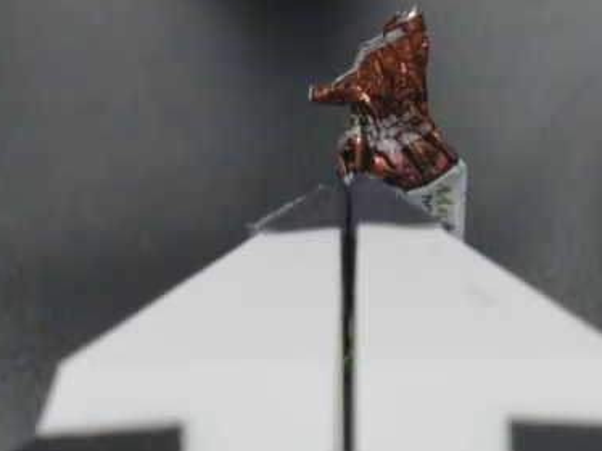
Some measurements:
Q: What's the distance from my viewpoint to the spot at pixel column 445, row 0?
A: 51.8 centimetres.
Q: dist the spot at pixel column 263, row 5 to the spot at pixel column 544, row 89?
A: 15.2 centimetres.
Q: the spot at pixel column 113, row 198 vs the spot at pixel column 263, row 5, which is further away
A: The spot at pixel column 263, row 5.
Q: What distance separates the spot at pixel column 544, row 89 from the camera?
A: 47.5 centimetres.
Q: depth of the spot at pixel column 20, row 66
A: 51.6 centimetres.
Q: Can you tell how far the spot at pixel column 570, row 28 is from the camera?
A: 49.8 centimetres.
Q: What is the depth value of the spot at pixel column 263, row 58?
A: 50.4 centimetres.
